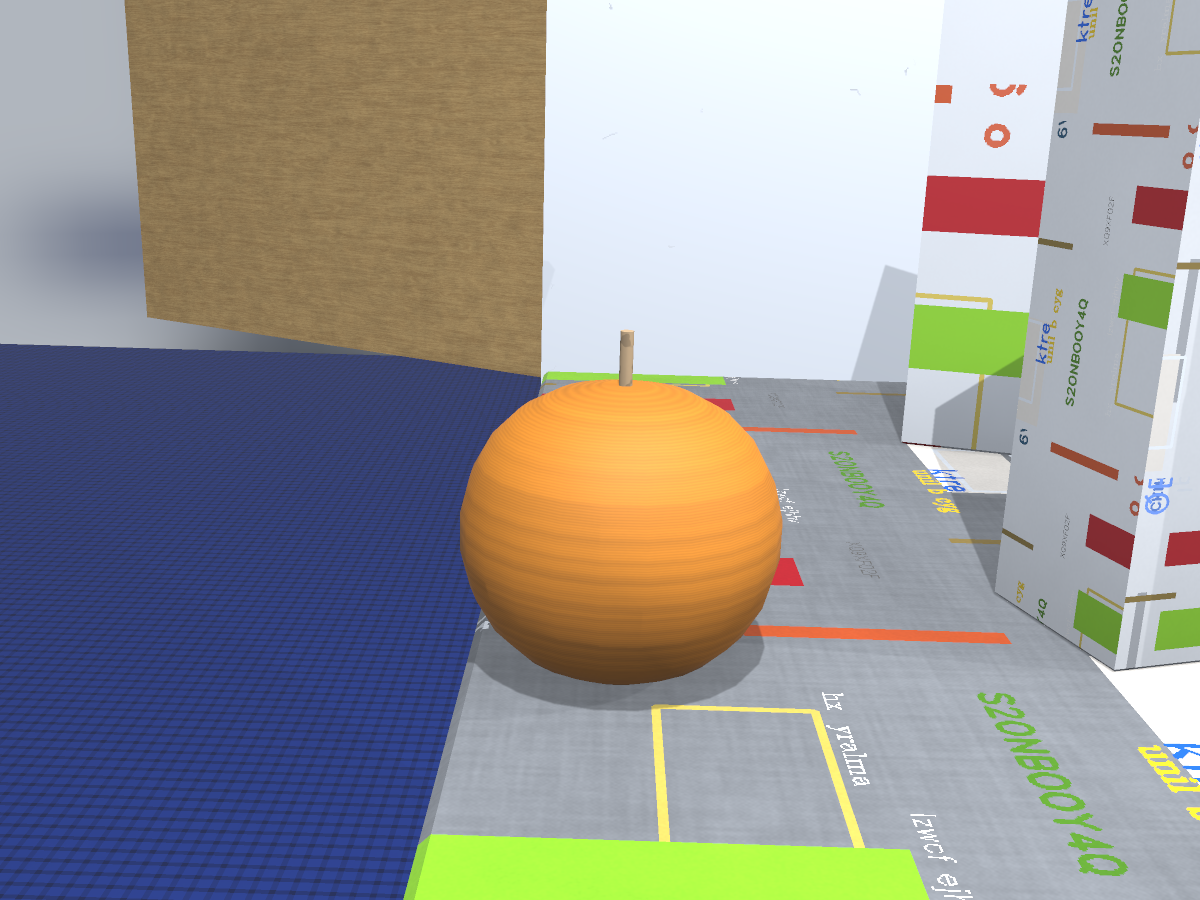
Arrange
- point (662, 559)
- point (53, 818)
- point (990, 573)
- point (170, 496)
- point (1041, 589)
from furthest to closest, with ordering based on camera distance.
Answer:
point (170, 496) > point (53, 818) > point (990, 573) > point (1041, 589) > point (662, 559)

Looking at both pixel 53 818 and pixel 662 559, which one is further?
pixel 53 818

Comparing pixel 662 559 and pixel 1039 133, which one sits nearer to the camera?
pixel 662 559

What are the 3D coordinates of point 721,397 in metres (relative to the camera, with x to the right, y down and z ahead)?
(0.046, -0.020, 0.467)

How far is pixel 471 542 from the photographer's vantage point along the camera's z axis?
22.1 cm

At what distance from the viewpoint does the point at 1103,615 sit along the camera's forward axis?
24.6 centimetres

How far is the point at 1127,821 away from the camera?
192mm

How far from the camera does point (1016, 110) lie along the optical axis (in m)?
0.372

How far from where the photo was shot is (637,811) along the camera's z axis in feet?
0.627

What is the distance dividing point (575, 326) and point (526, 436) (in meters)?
0.450

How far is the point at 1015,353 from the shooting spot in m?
0.390

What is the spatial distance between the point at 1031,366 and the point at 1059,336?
0.45 inches

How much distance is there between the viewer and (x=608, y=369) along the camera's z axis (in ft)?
2.193

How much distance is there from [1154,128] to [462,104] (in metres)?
4.316

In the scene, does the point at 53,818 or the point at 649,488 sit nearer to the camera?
the point at 649,488

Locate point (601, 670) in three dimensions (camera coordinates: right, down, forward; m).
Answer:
(0.000, 0.039, 0.215)

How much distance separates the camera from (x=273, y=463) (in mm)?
3300

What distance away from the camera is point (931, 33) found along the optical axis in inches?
24.39

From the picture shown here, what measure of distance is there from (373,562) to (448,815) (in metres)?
2.478

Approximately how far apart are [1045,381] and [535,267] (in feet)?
13.589

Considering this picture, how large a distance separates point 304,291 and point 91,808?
3.438m

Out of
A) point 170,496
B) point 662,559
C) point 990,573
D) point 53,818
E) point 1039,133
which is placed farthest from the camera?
point 170,496

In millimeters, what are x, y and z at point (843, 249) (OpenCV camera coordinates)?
(129, -106, 649)
